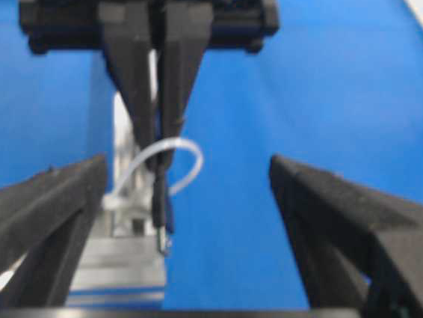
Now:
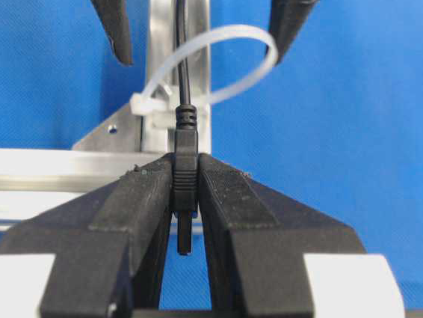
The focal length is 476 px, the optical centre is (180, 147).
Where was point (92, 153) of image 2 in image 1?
hidden
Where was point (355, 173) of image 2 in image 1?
[280, 242]
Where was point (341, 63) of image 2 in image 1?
[263, 164]
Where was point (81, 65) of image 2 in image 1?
hidden
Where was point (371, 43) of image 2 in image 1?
[284, 148]
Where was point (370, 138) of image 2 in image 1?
hidden
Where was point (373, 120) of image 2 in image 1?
hidden
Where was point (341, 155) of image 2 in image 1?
[268, 229]
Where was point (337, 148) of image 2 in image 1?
[265, 225]
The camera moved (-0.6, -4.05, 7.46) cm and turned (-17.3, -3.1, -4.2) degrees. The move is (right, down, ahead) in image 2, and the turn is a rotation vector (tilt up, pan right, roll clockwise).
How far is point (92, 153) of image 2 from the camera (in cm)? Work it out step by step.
Same point in image 1: hidden, so can't triangulate
Estimated depth ≈ 20.1 cm
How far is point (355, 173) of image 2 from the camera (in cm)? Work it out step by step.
Same point in image 1: (280, 242)
Lens distortion: small
Corrected for the turn = (280, 242) rotated by (17.3, 3.1, 4.2) degrees = (304, 105)
Parallax in y = 105 - 173 = -68 px
Pixels from centre = 105 - 147 = -42 px
Depth = (focal length · move down - pixels from centre · move ahead) / parallax = (476 · (-4.05) - (-42) · 7.46) / (-68) = (-1927.8 - (-313.32)) / (-68) = -1614.48 / (-68) = 23.7 cm
